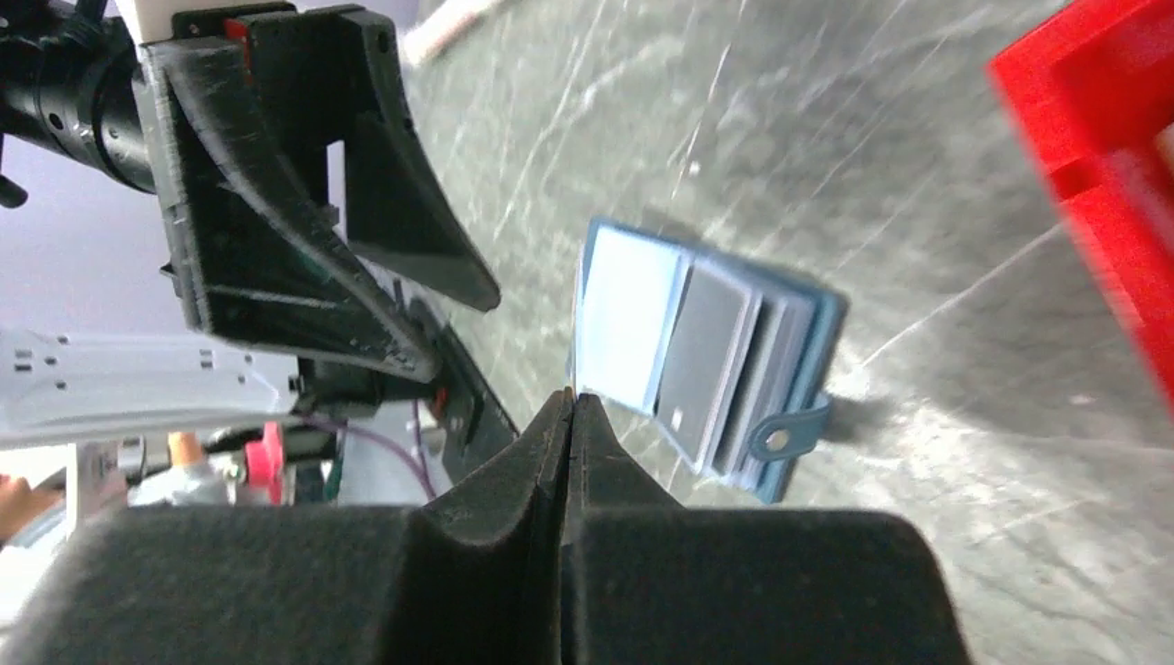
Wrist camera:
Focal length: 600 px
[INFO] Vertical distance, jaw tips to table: 0.152 m
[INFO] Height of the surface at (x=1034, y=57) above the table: 0.080 m
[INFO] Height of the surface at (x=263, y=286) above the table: 0.207 m
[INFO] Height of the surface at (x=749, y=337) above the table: 0.027 m
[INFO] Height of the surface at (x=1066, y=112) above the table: 0.079 m
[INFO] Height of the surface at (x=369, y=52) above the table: 0.172 m
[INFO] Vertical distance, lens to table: 0.234 m
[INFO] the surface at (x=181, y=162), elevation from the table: 0.231 m
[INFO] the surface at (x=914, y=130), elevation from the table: 0.000 m
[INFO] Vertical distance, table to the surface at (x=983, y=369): 0.000 m
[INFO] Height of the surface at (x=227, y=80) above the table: 0.220 m
